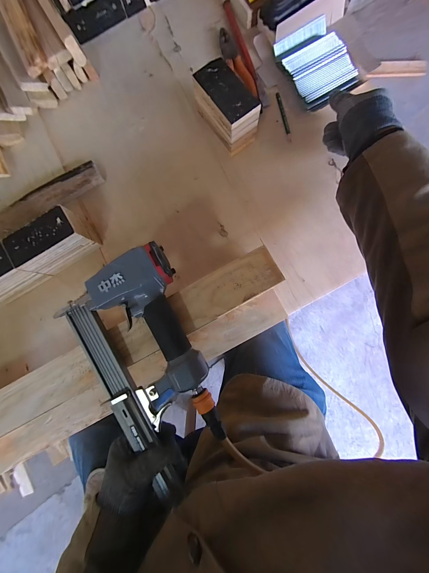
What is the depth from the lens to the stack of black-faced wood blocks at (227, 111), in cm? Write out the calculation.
Edge pixels: (199, 69), (253, 140)
Real size across the line of sight ~ 16.6 cm
Size in the image = sqrt((253 - 199)**2 + (140 - 69)**2) = 89 px
Focal length ~ 230 px
Depth = focal length * real size / size in the image = 230 * 16.6 / 89 = 42.9 cm
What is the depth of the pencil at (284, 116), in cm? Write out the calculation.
Edge pixels: (276, 92), (290, 141)
Real size across the line of sight ~ 10.3 cm
Size in the image = sqrt((290 - 276)**2 + (141 - 92)**2) = 51 px
Depth = focal length * real size / size in the image = 230 * 10.3 / 51 = 46.5 cm
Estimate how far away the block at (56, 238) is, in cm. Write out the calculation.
Edge pixels: (0, 274), (96, 233)
Real size across the line of sight ~ 19.6 cm
Size in the image = sqrt((96 - 0)**2 + (274 - 233)**2) = 104 px
Depth = focal length * real size / size in the image = 230 * 19.6 / 104 = 43.3 cm
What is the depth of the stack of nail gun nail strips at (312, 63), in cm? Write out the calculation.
Edge pixels: (286, 36), (327, 104)
Real size across the line of sight ~ 15.5 cm
Size in the image = sqrt((327 - 286)**2 + (104 - 36)**2) = 79 px
Depth = focal length * real size / size in the image = 230 * 15.5 / 79 = 45.1 cm
